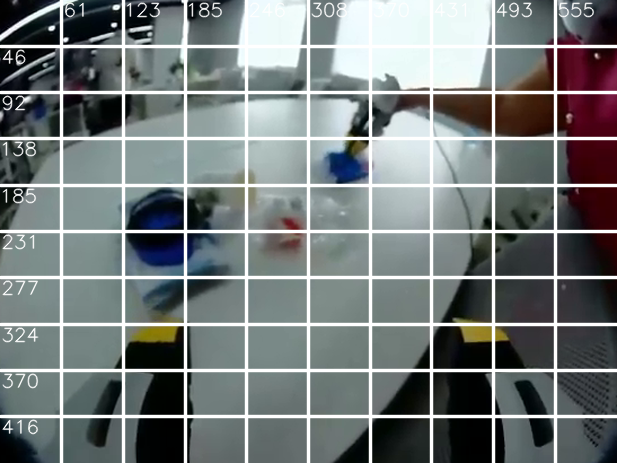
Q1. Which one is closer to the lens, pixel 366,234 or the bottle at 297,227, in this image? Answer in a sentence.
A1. Pretty sure it's the bottle at 297,227.

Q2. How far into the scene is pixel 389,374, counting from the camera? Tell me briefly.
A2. 18.5 centimetres from the camera.

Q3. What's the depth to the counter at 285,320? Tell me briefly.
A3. 22.4 centimetres or so.

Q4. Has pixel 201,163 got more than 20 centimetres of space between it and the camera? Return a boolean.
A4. true

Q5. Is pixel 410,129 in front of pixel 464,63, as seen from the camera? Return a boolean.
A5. true

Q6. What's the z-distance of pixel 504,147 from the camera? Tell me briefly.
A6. 149.9 centimetres from the camera.

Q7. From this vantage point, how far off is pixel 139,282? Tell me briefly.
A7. Roughly 21.3 centimetres.

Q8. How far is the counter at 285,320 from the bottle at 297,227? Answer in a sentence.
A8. They're about 10.9 centimetres apart.

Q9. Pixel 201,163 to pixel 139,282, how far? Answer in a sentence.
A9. It comes to 33.4 centimetres.

